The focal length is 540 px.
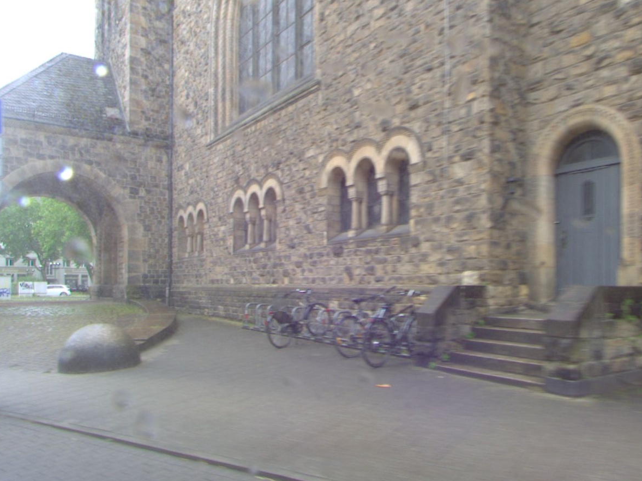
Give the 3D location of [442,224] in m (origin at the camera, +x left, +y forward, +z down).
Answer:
(-2.16, 9.50, -0.27)

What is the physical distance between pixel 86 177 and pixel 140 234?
2805mm

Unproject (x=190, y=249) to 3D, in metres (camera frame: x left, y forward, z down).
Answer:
(5.01, 20.71, 0.35)

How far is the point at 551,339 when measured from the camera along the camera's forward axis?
625 cm

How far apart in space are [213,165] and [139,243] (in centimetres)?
512

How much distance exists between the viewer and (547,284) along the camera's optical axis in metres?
8.92

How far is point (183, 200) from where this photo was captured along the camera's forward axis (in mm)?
21163

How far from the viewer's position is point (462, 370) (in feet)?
24.2

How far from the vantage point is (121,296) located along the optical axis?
21.6m

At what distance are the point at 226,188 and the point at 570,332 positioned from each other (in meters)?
13.4

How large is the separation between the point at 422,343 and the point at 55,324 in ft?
36.8

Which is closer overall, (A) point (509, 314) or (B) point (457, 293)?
(B) point (457, 293)

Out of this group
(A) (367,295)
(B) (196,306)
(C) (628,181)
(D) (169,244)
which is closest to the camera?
(C) (628,181)

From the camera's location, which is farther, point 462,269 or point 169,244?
point 169,244

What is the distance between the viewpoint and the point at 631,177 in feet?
25.7

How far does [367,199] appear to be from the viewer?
1197 cm

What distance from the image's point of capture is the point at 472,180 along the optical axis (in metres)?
8.96

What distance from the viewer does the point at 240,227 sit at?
17150mm

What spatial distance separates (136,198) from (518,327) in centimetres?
1716

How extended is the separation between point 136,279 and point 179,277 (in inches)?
68.1

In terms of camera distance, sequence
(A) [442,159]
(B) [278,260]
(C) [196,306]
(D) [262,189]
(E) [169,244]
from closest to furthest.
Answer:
(A) [442,159] < (B) [278,260] < (D) [262,189] < (C) [196,306] < (E) [169,244]

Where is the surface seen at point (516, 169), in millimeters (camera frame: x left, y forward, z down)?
(-3307, 9049, -1145)

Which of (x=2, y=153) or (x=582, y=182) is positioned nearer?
(x=2, y=153)
